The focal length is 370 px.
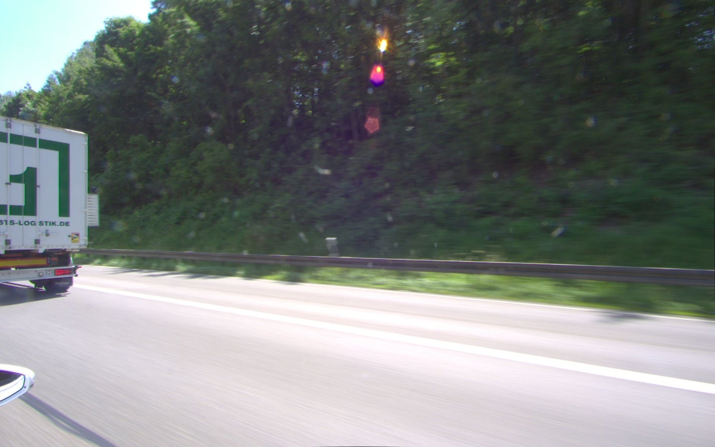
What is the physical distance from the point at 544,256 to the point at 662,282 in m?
3.61

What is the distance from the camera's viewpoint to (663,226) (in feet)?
33.0

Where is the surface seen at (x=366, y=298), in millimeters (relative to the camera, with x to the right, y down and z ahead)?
(215, 1547, 8620)

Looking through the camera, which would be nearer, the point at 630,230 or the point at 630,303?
the point at 630,303

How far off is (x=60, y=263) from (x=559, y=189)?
15706mm

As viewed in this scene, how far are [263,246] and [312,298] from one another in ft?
30.0

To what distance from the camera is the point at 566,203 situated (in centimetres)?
1319

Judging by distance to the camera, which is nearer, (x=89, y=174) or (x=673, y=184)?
(x=89, y=174)

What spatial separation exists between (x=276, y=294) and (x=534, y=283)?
6705 mm

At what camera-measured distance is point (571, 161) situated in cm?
1584

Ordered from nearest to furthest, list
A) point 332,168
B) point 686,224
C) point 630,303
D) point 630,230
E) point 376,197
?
point 630,303 < point 686,224 < point 630,230 < point 376,197 < point 332,168

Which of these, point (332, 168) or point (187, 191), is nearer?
point (332, 168)

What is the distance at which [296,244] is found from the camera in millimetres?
16591

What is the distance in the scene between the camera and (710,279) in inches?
271

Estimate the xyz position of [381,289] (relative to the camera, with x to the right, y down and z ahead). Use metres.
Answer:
(0.64, 1.53, 9.90)

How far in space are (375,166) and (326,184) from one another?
3059 mm

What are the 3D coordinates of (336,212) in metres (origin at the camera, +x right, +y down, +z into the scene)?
(-1.02, -0.79, 16.97)

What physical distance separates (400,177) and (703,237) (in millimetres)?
11615

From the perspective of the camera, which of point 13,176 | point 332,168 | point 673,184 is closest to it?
point 13,176

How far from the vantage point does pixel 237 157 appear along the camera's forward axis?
2866 centimetres

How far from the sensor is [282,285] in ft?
35.8

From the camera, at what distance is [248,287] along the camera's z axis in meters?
10.3

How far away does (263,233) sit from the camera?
58.9 ft
